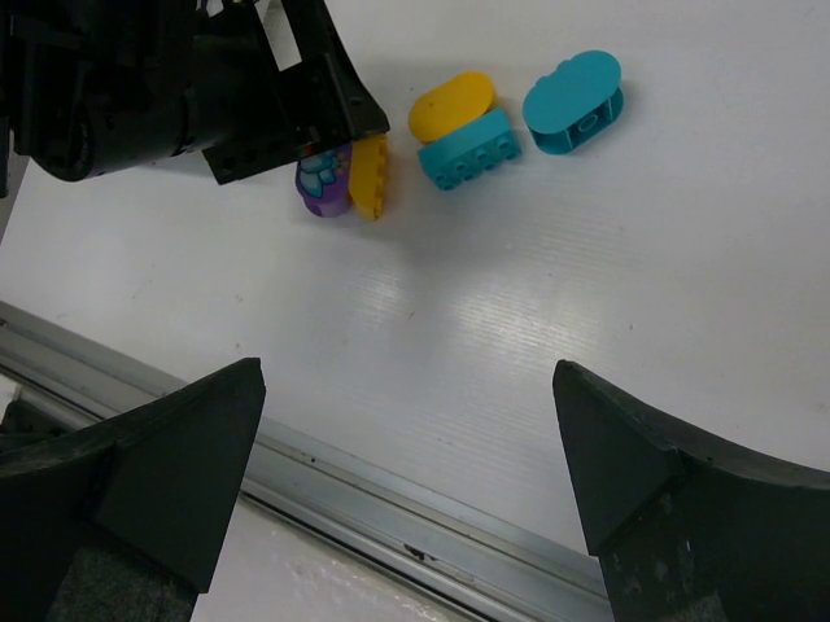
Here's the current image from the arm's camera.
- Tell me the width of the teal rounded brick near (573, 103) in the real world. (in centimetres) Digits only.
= 6.2
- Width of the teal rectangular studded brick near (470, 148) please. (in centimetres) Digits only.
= 3.3
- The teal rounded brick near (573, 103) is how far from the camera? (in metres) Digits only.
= 0.309
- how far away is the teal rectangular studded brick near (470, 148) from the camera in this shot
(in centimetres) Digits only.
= 33.2
